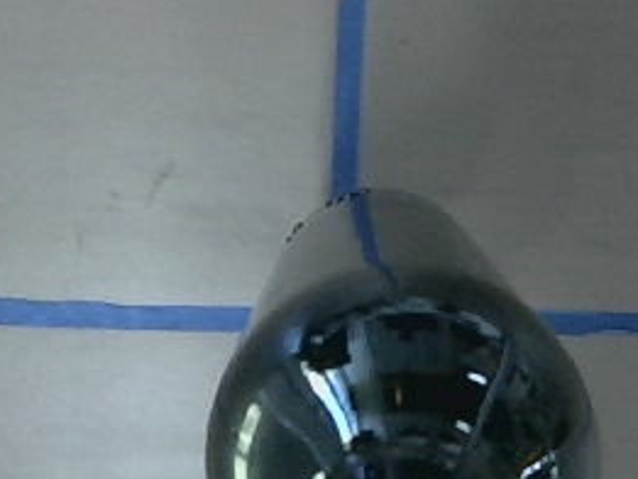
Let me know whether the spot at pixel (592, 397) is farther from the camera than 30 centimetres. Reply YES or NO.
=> YES
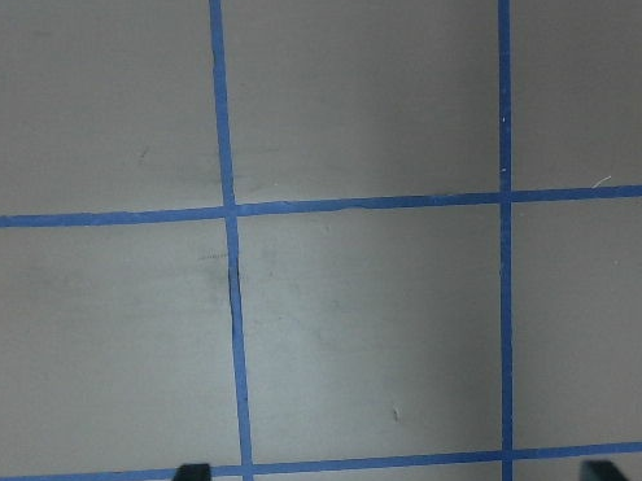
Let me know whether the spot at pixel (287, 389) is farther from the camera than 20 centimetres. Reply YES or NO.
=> YES
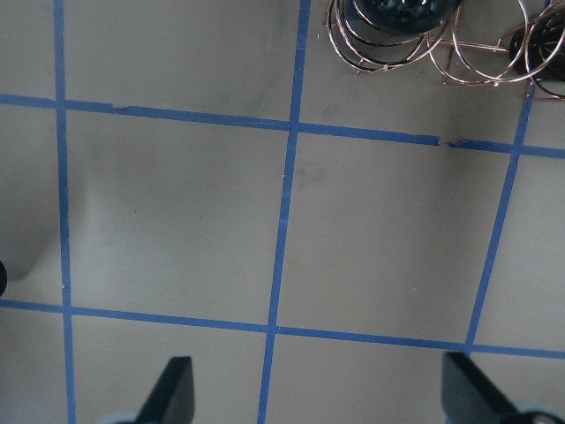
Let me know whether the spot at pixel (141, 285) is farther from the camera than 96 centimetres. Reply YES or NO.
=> NO
